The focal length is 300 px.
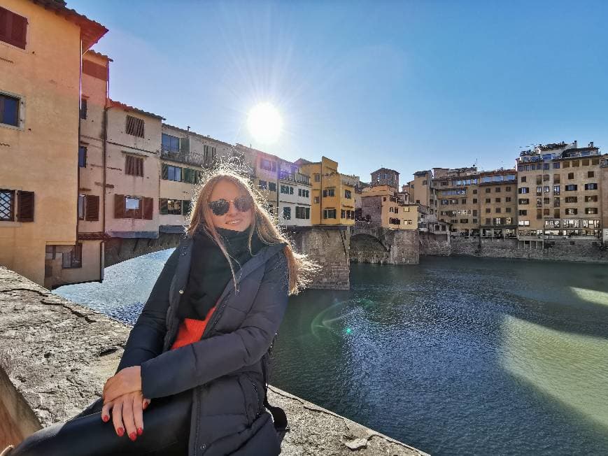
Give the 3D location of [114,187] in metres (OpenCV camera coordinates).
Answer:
(-10.68, -2.31, 17.11)

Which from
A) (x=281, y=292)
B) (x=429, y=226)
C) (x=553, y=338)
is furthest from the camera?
(x=429, y=226)

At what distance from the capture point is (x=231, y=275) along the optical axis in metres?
2.16

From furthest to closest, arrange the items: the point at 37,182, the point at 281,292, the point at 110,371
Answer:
the point at 37,182 > the point at 110,371 > the point at 281,292

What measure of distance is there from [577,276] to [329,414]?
187 feet

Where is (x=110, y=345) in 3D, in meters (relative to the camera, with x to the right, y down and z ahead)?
(-2.37, 1.45, 3.73)

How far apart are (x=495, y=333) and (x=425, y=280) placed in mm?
18571

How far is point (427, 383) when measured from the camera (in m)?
15.0

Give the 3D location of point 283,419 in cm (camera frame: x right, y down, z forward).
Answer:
(-14, 134, 212)

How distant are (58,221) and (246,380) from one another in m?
13.5

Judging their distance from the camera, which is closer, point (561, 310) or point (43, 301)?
point (43, 301)

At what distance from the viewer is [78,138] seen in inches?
487

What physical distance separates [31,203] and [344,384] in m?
15.3

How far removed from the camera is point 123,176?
17.5 m

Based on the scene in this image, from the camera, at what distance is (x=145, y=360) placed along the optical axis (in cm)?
201

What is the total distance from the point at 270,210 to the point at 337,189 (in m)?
31.6

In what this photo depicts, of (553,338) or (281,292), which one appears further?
(553,338)

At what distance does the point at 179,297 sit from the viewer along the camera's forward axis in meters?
2.12

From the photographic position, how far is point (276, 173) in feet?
99.3

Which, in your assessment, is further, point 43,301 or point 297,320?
point 297,320

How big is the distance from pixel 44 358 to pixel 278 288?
312 centimetres

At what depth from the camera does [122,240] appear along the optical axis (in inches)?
696

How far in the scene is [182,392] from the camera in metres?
1.73
